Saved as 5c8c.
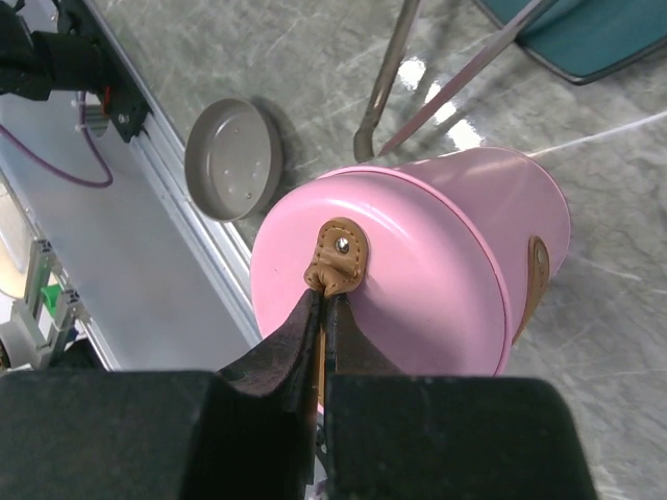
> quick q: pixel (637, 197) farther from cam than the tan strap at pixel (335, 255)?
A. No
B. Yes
B
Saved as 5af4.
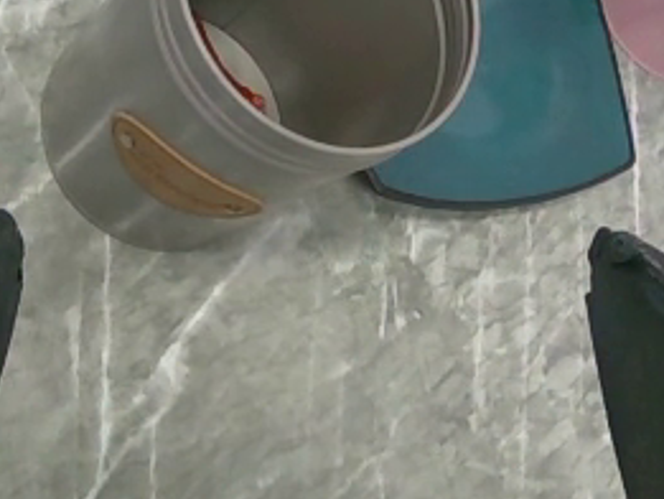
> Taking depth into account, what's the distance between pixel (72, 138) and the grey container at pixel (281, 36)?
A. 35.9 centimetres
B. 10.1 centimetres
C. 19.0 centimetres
B
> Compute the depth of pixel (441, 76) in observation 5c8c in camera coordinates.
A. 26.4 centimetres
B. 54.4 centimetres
A
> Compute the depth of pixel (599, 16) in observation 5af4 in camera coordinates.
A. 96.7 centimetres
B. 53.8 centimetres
B
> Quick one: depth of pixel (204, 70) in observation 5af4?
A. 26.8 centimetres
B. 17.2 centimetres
A
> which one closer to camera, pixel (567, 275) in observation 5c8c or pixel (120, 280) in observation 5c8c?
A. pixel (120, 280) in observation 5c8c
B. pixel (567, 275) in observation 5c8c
B
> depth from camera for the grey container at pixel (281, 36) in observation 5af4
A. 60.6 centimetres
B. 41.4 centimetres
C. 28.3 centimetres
B
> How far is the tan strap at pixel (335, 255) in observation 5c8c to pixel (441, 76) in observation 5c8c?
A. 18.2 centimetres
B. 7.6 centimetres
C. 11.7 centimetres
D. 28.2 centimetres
A
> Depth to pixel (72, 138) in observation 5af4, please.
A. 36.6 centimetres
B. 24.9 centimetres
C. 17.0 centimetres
A
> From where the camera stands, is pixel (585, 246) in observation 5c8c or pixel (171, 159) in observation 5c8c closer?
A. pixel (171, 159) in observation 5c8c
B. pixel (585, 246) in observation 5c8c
B
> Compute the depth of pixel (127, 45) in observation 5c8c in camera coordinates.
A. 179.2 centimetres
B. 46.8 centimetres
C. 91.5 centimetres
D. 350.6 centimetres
B
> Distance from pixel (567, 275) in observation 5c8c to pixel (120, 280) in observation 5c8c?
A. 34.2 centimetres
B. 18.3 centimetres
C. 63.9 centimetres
C
